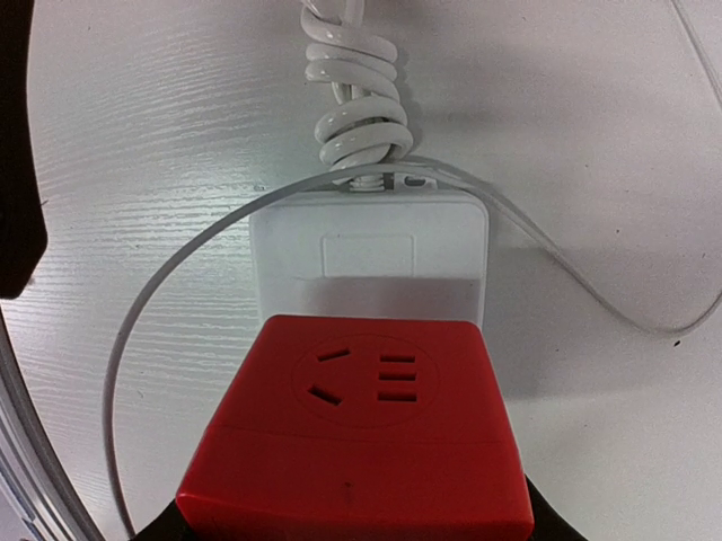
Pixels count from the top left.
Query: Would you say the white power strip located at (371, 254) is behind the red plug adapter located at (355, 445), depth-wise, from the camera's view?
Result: yes
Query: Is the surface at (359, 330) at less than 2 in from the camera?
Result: no
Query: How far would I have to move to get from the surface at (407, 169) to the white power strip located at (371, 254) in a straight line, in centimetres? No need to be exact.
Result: 3 cm
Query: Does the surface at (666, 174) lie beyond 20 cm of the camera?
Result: no
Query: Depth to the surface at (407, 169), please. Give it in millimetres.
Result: 132 mm
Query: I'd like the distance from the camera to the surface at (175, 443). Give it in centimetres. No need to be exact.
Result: 19 cm
